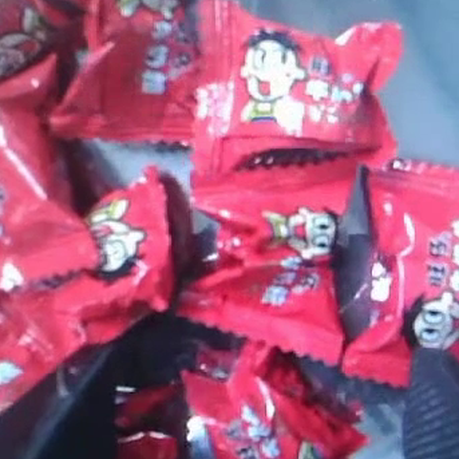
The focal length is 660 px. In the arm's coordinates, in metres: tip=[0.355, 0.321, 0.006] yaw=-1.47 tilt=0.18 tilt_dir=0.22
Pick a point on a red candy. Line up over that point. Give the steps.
Red candy: pixel (435, 214)
Going straight down, the gripper lands at: (265, 390)
Gap right in the picture ≈ 0.030 m
Gap up in the picture ≈ 0.031 m
Picture right, in the arm's axes = (cos(yaw), sin(yaw)) = (cos(-1.47), sin(-1.47)) = (0.101, -0.995)
Picture up, in the arm's axes = (-sin(yaw), cos(yaw)) = (0.995, 0.101)
Move = gap right * picture right + gap up * picture up = 0.030 * (0.101, -0.995) + 0.031 * (0.995, 0.101) = (0.034, -0.027) m
Goal = tip + move = (0.355, 0.321) + (0.034, -0.027) = (0.389, 0.294) m
Length of the move = sqrt(0.034^2 + (-0.027)^2) = 0.043 m
Lined up already (within 0.02 m)? 0.043 >= 0.02, so no
